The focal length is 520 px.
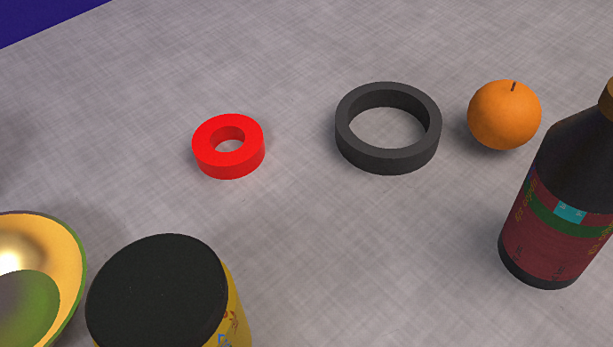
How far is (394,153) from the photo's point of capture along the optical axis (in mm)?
445

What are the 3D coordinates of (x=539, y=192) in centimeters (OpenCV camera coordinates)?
(15.0, 1.2, 32.7)

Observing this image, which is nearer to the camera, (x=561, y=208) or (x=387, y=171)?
(x=561, y=208)

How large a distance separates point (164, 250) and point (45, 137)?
0.890 feet

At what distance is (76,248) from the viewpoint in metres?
0.39

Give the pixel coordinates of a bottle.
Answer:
(582, 184)

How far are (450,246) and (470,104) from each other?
0.437ft

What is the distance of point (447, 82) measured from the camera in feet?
1.75

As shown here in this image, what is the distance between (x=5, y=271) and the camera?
1.360 feet

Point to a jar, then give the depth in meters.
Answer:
[168, 311], 0.285 meters

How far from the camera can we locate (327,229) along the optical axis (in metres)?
0.43

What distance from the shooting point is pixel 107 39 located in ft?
1.97

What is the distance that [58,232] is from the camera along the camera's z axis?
0.40 m

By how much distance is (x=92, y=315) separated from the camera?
0.940ft

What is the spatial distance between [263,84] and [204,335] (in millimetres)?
317

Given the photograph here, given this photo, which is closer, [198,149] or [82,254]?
[82,254]

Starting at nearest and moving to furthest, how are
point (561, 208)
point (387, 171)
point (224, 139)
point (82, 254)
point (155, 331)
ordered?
point (155, 331)
point (561, 208)
point (82, 254)
point (387, 171)
point (224, 139)

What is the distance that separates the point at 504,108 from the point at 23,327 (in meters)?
0.41

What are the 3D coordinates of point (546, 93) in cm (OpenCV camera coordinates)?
(24.5, -8.1, 51.6)
